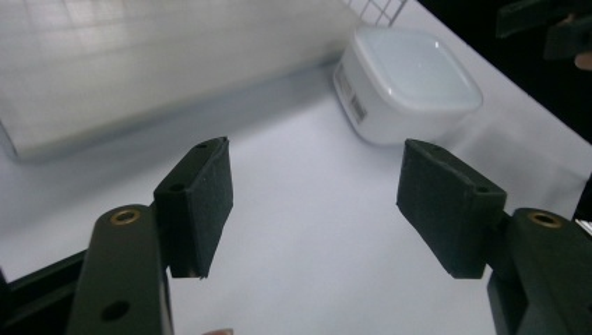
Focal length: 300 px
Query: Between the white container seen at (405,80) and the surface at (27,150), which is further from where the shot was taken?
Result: the white container seen at (405,80)
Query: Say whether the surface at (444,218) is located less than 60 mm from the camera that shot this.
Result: nope
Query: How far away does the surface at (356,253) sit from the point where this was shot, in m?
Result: 0.238 m
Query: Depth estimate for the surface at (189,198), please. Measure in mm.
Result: 75 mm
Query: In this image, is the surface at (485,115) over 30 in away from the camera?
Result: nope
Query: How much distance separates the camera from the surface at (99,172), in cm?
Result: 20.6 cm
